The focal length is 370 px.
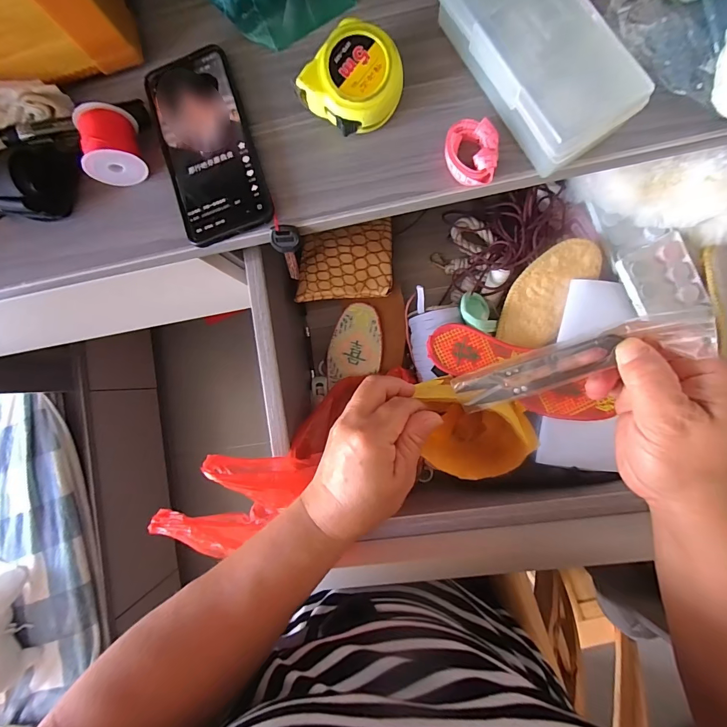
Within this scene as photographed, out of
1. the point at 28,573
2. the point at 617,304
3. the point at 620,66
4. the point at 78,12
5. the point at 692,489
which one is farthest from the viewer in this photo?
the point at 28,573

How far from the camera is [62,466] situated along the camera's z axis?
31.85 inches

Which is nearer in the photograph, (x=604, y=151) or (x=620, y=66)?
(x=620, y=66)

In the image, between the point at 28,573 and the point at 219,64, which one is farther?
the point at 28,573

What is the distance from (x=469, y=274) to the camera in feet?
1.55

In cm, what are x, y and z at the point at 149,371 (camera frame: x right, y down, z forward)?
(-61.6, 2.3, 106.3)

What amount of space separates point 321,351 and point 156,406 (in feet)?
2.62

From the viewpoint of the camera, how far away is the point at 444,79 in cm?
31.3

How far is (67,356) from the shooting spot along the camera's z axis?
2.723 ft

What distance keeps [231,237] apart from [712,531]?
38.3 centimetres

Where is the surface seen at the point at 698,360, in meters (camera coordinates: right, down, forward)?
(0.178, -0.001, 0.197)

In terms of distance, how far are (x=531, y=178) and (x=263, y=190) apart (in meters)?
0.22

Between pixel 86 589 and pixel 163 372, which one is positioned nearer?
pixel 86 589

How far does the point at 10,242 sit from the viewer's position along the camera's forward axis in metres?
0.39

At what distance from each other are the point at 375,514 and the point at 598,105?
1.032ft

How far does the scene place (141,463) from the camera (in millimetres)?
1007

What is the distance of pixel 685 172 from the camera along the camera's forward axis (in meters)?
0.36

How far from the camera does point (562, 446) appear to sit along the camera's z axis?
410 millimetres

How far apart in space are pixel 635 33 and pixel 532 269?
202mm

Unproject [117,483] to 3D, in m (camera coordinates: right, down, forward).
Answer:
(-0.607, 0.296, 0.915)

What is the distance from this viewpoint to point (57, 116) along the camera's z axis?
33.6 cm

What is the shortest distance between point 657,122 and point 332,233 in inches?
12.88

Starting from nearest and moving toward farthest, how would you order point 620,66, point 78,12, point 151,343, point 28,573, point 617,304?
point 620,66
point 78,12
point 617,304
point 28,573
point 151,343
